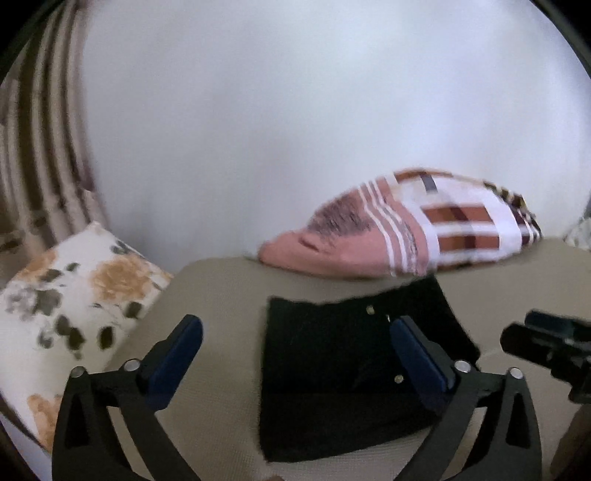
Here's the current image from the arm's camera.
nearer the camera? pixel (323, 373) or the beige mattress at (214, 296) pixel (323, 373)
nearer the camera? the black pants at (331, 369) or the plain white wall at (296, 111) the black pants
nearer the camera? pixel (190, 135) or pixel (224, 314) pixel (224, 314)
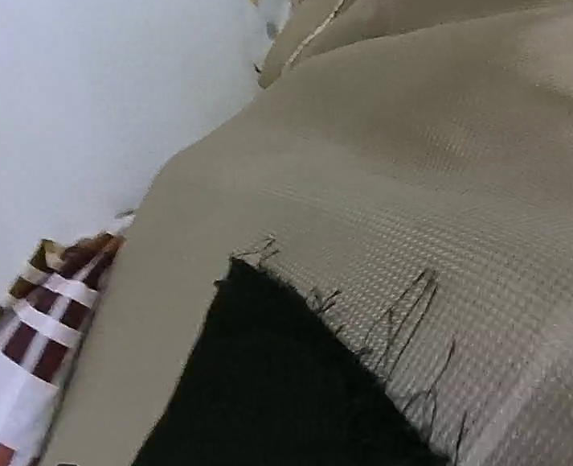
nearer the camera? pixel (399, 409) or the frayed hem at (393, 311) pixel (399, 409)
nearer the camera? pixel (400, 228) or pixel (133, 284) pixel (400, 228)
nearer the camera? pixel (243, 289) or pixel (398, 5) pixel (243, 289)
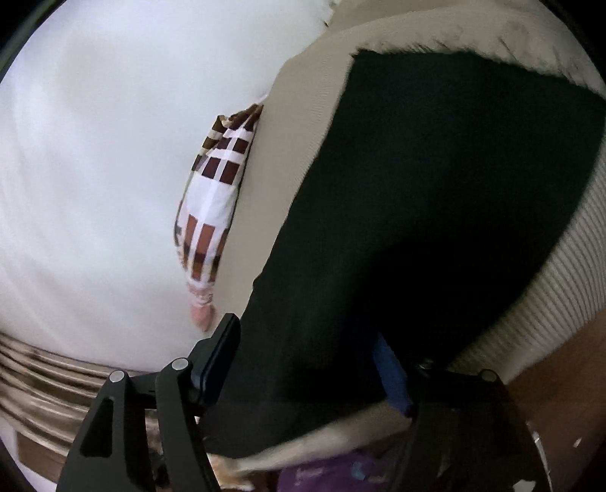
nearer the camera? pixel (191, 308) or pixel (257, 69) pixel (257, 69)
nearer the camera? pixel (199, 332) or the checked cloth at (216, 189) the checked cloth at (216, 189)
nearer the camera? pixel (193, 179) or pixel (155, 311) pixel (193, 179)
